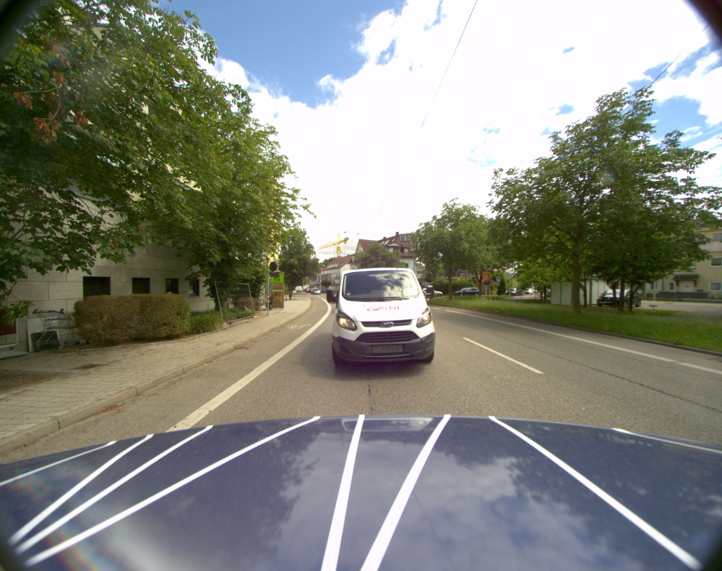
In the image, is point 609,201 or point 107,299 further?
point 609,201

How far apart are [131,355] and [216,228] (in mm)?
5465

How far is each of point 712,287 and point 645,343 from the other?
39.9 metres

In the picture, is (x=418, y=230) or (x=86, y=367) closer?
(x=86, y=367)

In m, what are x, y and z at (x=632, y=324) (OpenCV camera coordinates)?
(9.93, 1.31, 9.33)

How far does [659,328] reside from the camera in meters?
8.43

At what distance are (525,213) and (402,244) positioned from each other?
1665 inches

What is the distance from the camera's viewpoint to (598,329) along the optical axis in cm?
877

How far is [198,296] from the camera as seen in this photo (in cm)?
1308

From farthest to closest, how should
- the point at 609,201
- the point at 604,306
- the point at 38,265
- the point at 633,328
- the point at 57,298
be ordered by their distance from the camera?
1. the point at 604,306
2. the point at 609,201
3. the point at 633,328
4. the point at 57,298
5. the point at 38,265

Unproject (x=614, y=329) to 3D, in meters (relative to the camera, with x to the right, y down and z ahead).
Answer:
(8.36, 1.37, 8.40)

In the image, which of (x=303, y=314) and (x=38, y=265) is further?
(x=303, y=314)

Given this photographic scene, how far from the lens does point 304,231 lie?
1374 inches

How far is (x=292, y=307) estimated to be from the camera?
21.7m

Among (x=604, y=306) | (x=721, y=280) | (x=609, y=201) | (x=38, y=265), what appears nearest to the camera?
(x=38, y=265)

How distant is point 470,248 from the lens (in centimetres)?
2274

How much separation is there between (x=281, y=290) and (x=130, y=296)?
37.7 ft

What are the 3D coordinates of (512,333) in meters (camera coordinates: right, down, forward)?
(5.28, 1.58, 8.89)

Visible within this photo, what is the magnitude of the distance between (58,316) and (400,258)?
41067 millimetres

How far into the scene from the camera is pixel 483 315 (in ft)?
47.1

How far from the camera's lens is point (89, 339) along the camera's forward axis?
663cm

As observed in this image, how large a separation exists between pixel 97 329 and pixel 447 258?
67.2 feet

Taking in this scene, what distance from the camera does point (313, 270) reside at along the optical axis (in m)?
34.5
